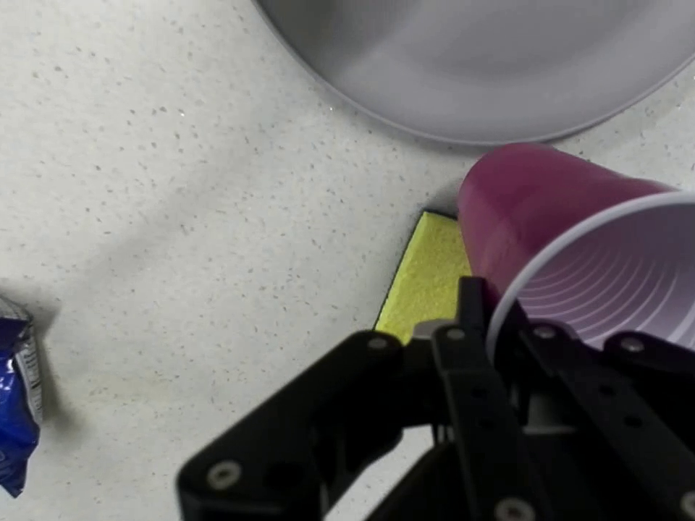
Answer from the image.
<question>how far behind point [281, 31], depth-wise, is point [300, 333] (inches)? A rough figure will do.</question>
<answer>4</answer>
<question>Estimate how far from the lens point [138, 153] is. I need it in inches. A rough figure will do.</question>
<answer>11</answer>
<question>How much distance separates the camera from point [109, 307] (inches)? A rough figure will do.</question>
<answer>13</answer>
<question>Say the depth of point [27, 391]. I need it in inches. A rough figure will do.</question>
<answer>13</answer>
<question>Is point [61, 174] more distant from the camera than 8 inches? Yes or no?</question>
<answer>yes</answer>
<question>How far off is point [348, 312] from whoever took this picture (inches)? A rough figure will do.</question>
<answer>13</answer>
